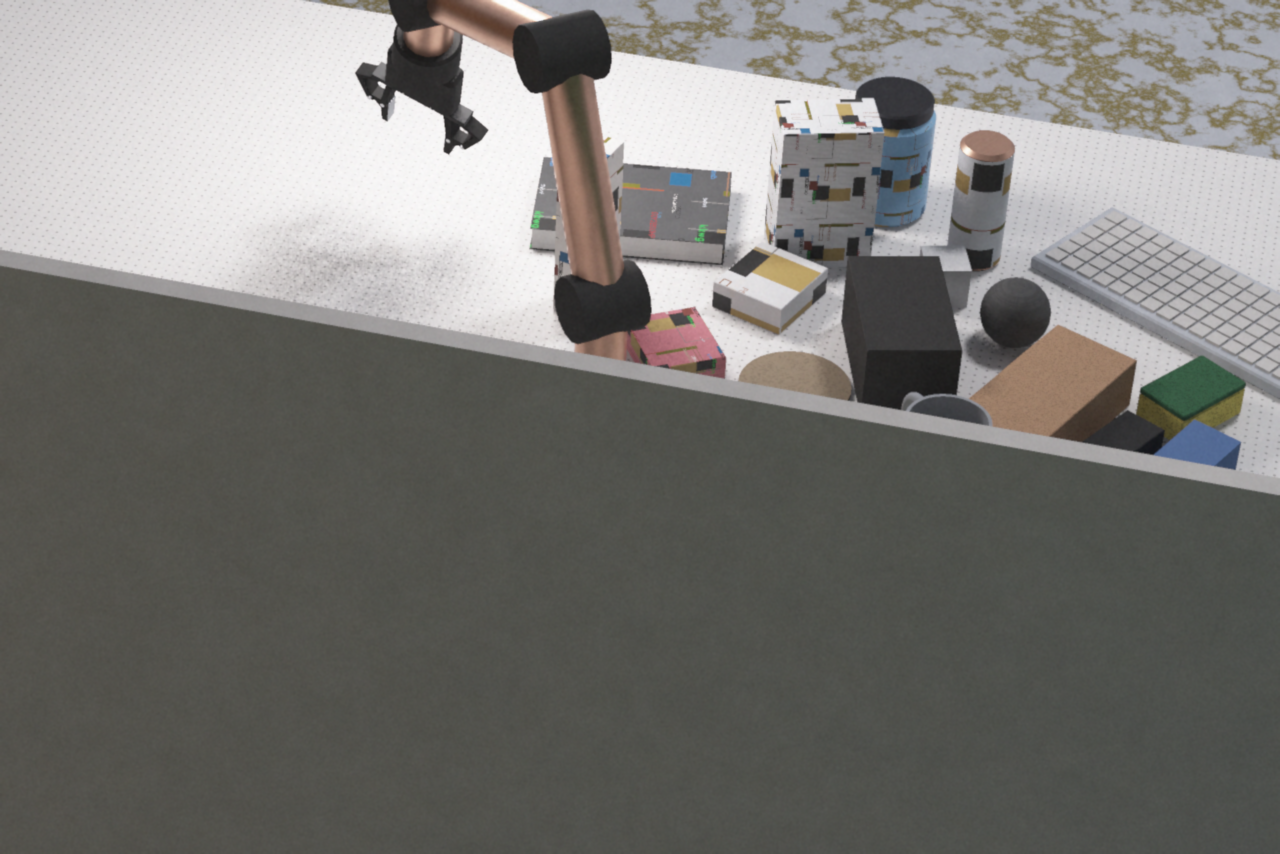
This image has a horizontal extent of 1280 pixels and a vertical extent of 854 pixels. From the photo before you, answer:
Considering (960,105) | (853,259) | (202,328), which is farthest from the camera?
(960,105)

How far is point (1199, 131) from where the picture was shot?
15.753ft

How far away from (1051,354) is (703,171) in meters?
0.45

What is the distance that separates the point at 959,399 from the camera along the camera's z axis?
2.89 m

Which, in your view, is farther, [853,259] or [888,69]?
[888,69]

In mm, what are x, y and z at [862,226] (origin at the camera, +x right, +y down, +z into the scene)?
(214, -193, 3162)

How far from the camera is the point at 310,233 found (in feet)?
10.48

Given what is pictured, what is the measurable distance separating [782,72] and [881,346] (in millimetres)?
1973

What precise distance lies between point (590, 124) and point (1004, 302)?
476 mm

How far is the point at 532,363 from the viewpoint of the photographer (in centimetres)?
241.9

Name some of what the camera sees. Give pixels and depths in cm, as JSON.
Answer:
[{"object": "ball", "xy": [1015, 312], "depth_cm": 305.3}, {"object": "book", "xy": [654, 213], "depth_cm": 320.6}]

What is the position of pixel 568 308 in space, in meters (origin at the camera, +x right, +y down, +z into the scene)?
(-0.062, -0.103, 2.857)

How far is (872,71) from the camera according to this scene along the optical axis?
4.89 meters

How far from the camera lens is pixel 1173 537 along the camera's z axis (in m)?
2.38

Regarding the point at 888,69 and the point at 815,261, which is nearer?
the point at 815,261

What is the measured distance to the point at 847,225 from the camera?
3.16 meters

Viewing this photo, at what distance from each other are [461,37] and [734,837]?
822mm

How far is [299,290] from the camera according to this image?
10.234 ft
